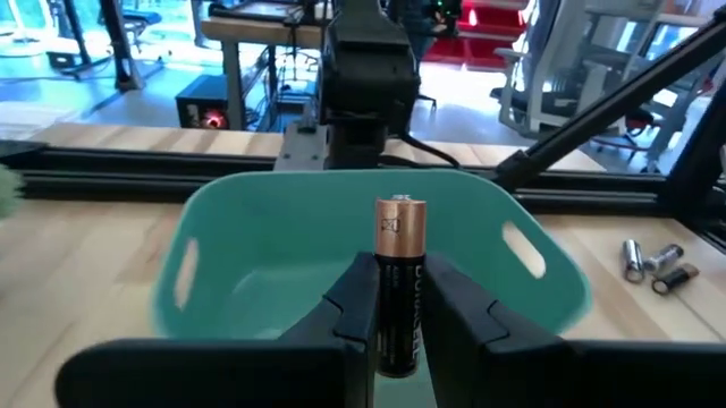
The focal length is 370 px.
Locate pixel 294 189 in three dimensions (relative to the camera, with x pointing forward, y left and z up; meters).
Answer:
(0.256, 0.050, 0.012)

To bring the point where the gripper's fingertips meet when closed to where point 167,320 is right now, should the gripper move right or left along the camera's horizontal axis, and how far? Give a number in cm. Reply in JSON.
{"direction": "left", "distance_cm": 9.3}

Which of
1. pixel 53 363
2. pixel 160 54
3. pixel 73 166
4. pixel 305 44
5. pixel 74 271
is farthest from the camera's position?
pixel 160 54

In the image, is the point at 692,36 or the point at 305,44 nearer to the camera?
the point at 692,36

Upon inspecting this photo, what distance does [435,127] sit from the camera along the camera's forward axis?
2859 mm

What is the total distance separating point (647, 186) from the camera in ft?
1.403

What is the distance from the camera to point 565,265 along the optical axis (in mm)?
199

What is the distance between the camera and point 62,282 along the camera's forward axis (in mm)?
255

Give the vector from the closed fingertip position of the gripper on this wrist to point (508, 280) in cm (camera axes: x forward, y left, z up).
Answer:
(13.4, -8.4, -2.9)

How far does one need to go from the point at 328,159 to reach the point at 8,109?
253.0cm

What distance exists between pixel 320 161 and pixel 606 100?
288 mm

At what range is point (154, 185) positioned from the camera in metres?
0.347

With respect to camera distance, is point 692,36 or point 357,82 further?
point 692,36

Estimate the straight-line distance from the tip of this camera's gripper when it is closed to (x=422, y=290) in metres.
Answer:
0.018

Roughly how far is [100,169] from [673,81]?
554 mm

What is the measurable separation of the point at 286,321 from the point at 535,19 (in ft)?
10.780

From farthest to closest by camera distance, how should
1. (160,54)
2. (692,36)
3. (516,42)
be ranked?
1. (160,54)
2. (516,42)
3. (692,36)

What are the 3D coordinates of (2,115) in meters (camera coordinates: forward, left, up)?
(1.859, 1.857, 0.473)

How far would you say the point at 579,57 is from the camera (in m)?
2.420

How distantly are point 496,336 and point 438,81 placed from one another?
3777 millimetres

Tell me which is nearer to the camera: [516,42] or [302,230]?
[302,230]

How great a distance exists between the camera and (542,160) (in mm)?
359

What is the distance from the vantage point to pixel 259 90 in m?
2.590

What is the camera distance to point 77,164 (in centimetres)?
37.0

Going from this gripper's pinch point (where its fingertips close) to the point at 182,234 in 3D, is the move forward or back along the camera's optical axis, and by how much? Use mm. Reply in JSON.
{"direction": "forward", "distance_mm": 77}

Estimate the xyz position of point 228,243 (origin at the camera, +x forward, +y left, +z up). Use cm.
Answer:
(23.9, 9.0, -2.3)

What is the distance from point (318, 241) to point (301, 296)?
43 millimetres
